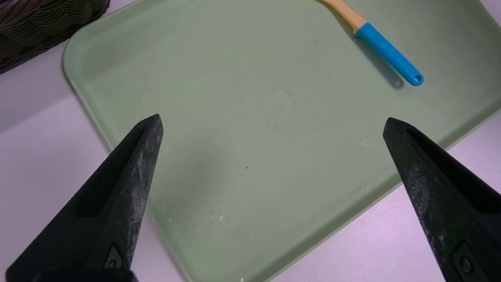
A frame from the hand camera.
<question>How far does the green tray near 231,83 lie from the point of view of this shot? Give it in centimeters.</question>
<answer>The green tray near 231,83 sits about 27.5 cm away.</answer>
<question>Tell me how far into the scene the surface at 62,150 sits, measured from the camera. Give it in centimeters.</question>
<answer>The depth is 25.4 cm.</answer>
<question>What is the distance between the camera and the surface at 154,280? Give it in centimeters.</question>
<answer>Approximately 24.4 cm.</answer>
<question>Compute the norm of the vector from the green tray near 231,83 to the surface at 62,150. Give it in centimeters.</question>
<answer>15.8 cm or so.</answer>
